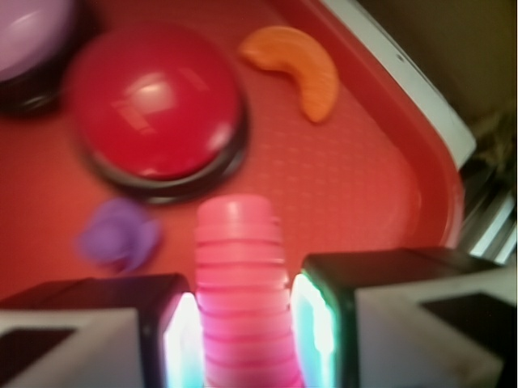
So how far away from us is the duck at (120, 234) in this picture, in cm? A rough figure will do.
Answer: 11
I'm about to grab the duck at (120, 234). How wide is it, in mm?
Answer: 30
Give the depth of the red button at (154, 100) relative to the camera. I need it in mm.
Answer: 112
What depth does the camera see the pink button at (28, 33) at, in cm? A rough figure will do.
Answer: 11
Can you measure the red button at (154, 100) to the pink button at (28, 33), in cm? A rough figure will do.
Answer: 7
